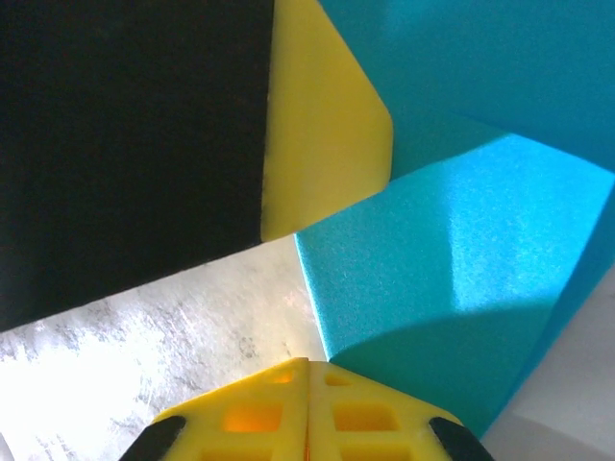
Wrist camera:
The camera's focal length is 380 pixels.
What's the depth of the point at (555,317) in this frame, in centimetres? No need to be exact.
~7 centimetres
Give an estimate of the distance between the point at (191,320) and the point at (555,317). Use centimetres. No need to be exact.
~10 centimetres
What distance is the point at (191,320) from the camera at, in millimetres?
~121 millimetres
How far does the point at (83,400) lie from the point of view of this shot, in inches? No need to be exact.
~6 inches
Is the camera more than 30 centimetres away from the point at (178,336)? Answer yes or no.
no
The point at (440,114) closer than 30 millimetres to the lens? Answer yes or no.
no
